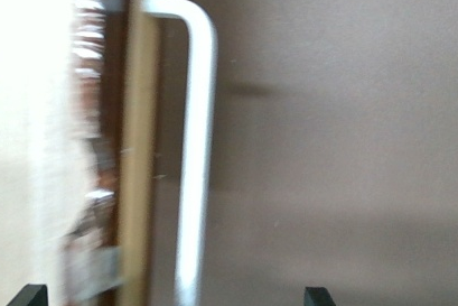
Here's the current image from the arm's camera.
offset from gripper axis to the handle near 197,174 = right 0.007 meters, up 0.041 meters
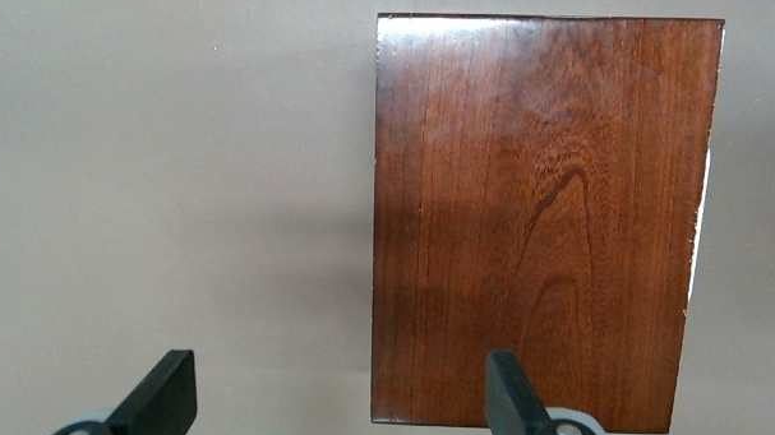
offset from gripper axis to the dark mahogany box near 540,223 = right 0.143 meters, up 0.006 meters
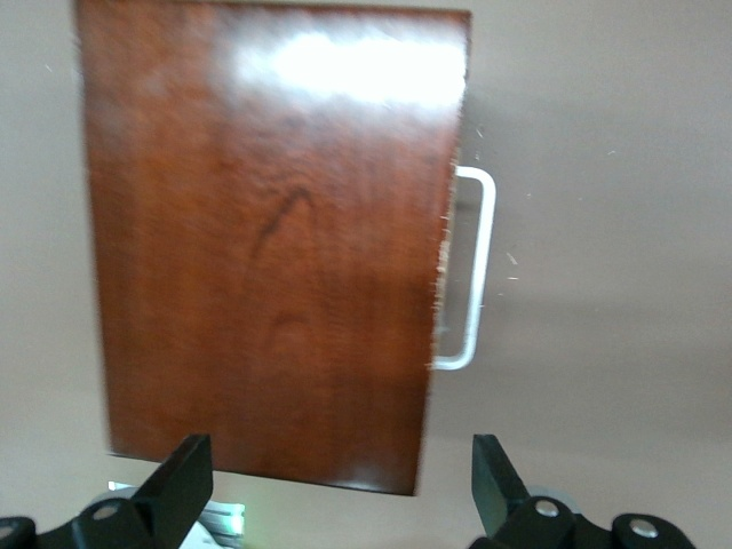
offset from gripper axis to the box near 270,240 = left 0.059 meters, up 0.076 meters
